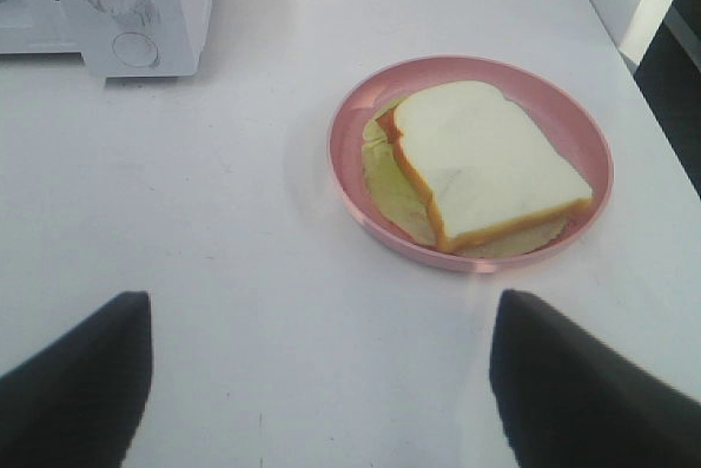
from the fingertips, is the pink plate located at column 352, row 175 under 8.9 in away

No

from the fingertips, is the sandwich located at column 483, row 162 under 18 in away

Yes

